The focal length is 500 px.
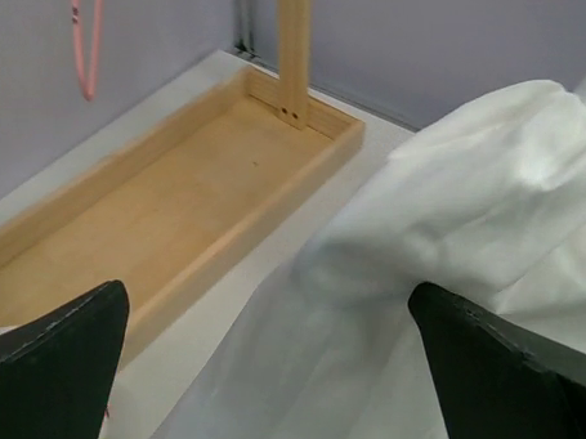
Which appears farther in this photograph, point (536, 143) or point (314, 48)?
point (314, 48)

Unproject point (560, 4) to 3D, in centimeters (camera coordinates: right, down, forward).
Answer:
(34.4, -27.6, 65.0)

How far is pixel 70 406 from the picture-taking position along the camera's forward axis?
0.340 feet

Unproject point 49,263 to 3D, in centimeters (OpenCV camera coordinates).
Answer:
(-30.8, 5.6, 62.5)

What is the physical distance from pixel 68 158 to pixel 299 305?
0.706m

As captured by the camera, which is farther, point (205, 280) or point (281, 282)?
point (205, 280)

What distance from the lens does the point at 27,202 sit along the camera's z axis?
69.7 centimetres

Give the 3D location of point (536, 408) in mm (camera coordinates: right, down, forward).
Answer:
(39, 31, 81)

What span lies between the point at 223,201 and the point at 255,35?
1.435ft

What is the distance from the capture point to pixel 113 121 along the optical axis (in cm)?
81.3

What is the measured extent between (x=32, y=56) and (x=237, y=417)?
0.642 m

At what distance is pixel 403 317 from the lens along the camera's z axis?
0.150 meters

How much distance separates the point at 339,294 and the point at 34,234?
60.0 centimetres

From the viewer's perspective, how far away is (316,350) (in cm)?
15.5

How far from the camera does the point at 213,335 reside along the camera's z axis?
0.572 m

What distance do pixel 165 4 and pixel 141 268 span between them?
1.438ft

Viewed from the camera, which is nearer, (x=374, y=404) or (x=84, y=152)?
(x=374, y=404)

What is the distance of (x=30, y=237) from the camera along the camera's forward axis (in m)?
0.633

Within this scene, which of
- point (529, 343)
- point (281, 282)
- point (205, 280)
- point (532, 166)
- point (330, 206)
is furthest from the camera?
point (330, 206)

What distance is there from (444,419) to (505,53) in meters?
0.721

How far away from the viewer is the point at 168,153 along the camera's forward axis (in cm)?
75.8

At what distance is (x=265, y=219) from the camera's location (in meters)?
0.640

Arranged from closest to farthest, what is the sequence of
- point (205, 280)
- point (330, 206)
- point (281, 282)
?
point (281, 282) → point (205, 280) → point (330, 206)
